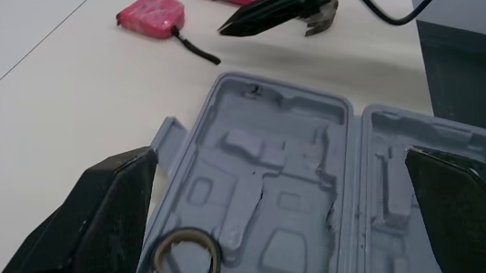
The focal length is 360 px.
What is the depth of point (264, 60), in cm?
37.0
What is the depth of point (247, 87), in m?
0.32
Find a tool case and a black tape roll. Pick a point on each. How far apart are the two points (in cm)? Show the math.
Tool case: at (298, 182), depth ≈ 26.6 cm
Black tape roll: at (197, 236), depth ≈ 22.0 cm
Gap across the image ≈ 7.2 cm
Depth gap = 26.6 - 22.0 = 4.6 cm
Straight-line distance = √(gap across the image² + depth gap²) = √(7.2² + 4.6²) = 8.5 cm
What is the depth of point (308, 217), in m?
0.25
